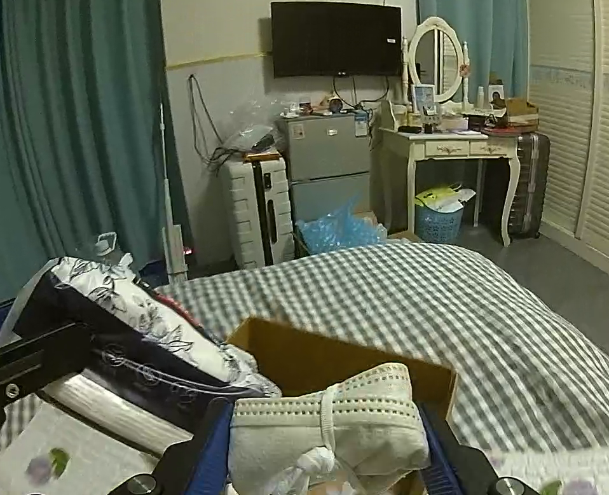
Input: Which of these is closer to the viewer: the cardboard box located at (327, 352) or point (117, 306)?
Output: point (117, 306)
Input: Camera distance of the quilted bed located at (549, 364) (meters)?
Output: 0.399
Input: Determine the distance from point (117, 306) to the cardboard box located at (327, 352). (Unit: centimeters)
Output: 26.5
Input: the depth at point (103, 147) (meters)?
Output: 1.884
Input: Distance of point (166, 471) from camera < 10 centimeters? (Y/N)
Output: Y
